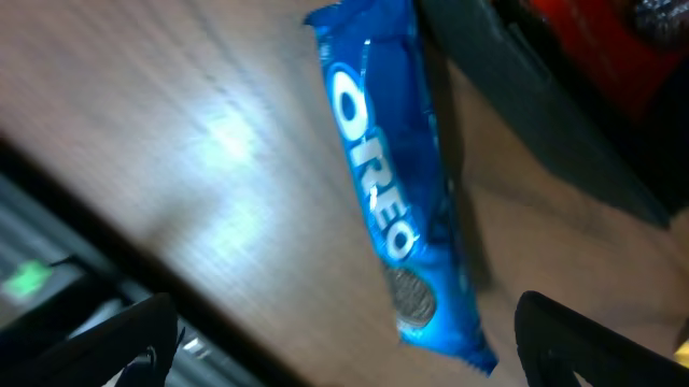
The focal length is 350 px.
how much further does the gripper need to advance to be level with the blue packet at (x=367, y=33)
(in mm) Around 79 millimetres forward.
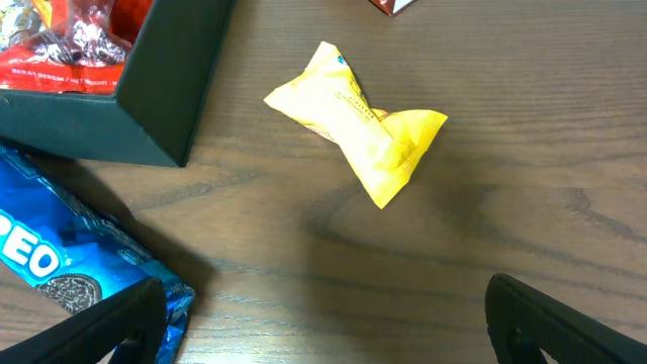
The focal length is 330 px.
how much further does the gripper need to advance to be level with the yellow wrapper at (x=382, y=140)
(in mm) Around 107 millimetres forward.
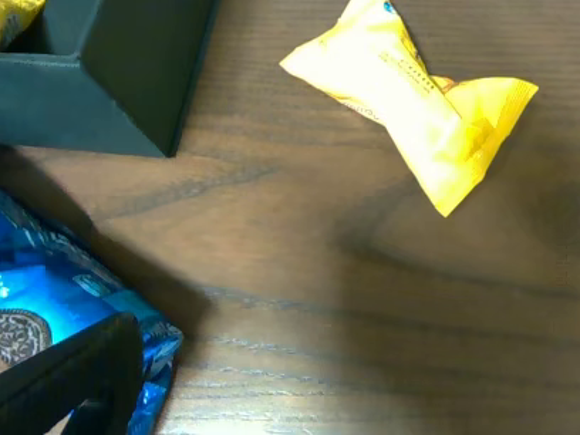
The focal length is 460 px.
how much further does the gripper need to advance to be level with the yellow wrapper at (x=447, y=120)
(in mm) Around 107 millimetres forward.
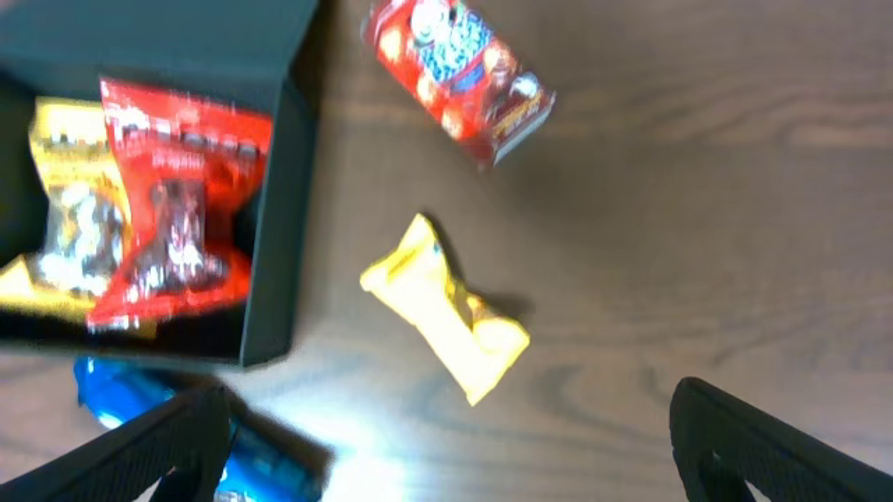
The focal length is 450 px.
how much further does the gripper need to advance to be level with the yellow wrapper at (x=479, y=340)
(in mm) Around 177 millimetres forward.
